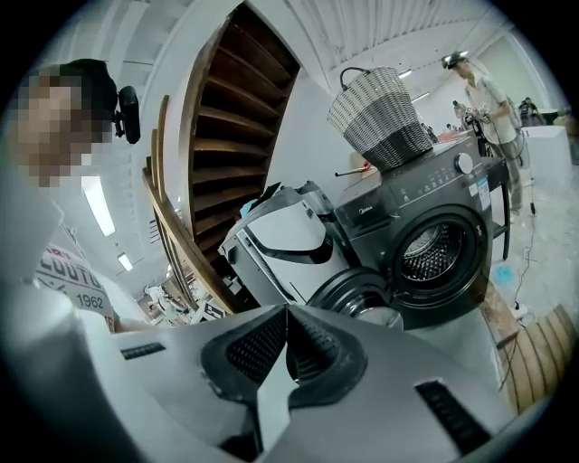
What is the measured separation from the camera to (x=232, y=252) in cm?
83.4

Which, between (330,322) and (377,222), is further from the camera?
(377,222)

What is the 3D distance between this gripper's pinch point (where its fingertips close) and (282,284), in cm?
71.7

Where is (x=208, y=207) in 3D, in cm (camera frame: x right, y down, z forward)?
(-79.6, -25.9, 120.6)

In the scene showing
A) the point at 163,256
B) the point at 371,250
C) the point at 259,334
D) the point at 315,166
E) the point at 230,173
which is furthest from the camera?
the point at 163,256

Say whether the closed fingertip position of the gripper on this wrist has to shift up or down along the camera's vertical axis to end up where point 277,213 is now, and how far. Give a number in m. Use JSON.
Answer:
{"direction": "up", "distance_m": 0.158}

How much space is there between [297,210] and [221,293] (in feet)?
3.549

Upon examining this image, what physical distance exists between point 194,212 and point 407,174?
1.435 meters

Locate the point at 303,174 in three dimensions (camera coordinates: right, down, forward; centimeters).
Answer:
(17.5, -76.5, 167.8)

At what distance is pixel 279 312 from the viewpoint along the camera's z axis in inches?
3.71

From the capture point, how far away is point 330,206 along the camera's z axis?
4.612 ft

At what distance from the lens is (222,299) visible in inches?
45.49

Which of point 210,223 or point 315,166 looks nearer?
point 210,223

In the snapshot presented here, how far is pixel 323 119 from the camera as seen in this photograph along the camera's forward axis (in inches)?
52.73

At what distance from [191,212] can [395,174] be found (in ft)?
4.563

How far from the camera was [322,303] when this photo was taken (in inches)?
13.81

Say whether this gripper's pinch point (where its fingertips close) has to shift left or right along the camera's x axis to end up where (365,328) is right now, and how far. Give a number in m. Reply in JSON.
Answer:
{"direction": "right", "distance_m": 0.050}

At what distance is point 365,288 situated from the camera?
1.223 ft

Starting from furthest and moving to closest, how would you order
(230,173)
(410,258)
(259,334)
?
(230,173)
(410,258)
(259,334)

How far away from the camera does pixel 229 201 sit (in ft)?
4.866

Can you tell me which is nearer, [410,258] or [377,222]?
[377,222]

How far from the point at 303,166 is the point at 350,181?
0.617m

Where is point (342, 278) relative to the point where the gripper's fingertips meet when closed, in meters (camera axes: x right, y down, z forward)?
(0.163, 0.078, 0.274)

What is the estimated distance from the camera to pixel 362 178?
1010 millimetres

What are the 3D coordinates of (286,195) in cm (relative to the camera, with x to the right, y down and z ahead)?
(-2.1, -22.5, 78.5)

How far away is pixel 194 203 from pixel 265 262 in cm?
91.4

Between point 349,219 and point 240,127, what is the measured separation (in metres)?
1.337
